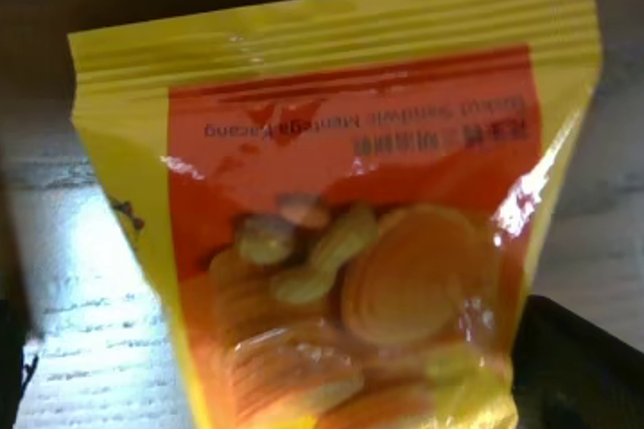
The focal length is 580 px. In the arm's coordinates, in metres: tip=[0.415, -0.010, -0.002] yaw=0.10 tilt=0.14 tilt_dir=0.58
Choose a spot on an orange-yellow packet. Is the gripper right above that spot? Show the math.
Orange-yellow packet: pixel (329, 135)
Where the gripper would land: (256, 345)
Gap right in the image ≈ 0.007 m
Gap up in the image ≈ 0.040 m
Image right, in the arm's axes = (cos(yaw), sin(yaw)) = (cos(0.10), sin(0.10)) = (0.995, 0.100)
Image up, in the arm's axes = (-sin(yaw), cos(yaw)) = (-0.100, 0.995)
Move = gap right × image right + gap up × image up = 0.007 × (0.995, 0.100) + 0.040 × (-0.100, 0.995) = (0.003, 0.041) m
Goal = tip + move = (0.415, -0.010) + (0.003, 0.041) = (0.418, 0.031) m
Distance to move = √(0.003² + 0.041²) = 0.041 m
Lined up (within 0.02 m)? 0.041 ≥ 0.02, so no
